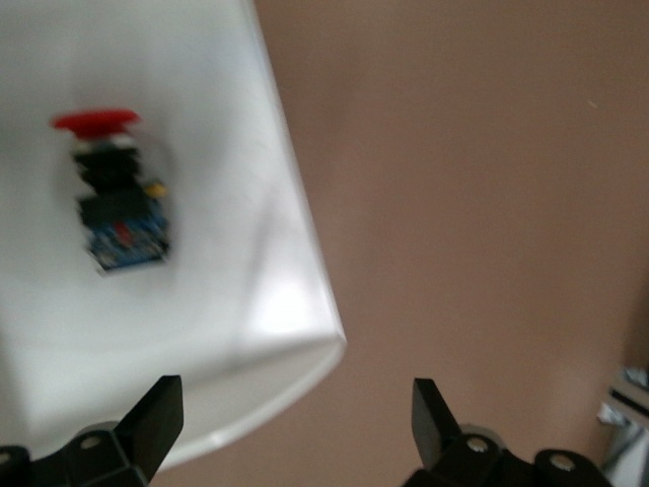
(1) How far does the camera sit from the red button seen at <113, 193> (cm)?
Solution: 21.9 centimeters
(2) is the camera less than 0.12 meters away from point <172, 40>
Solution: no
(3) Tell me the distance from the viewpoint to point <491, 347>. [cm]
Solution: 45.3 centimeters
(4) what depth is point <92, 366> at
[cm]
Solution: 23.6 centimeters
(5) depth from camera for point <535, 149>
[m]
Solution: 0.422 meters
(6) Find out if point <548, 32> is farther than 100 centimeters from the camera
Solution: no
